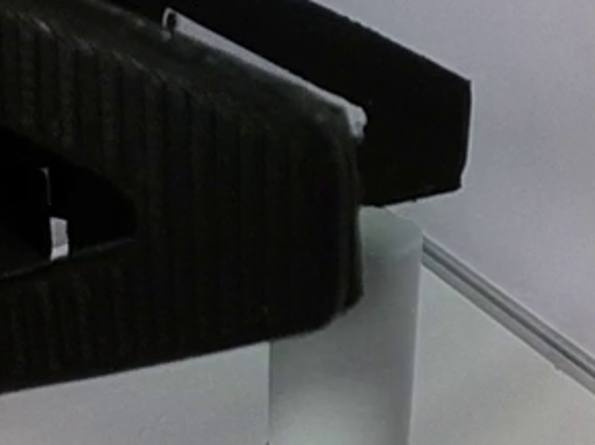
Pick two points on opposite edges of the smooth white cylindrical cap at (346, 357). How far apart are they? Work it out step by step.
Real size ≈ 1.6 cm
Edges: (271, 353), (412, 362)
Apparent size = √((412 - 271)² + (362 - 353)²) = 141 px
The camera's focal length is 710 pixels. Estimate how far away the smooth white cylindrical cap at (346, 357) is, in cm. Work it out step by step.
Depth = focal length × real size / apparent size = 710 × 1.6 / 141 = 8.1 cm
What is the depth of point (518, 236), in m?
0.74
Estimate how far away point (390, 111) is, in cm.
10.2
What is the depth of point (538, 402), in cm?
63.6
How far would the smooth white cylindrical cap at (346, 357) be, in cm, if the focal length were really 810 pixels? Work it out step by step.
Depth = focal length × real size / apparent size = 810 × 1.6 / 141 = 9.2 cm
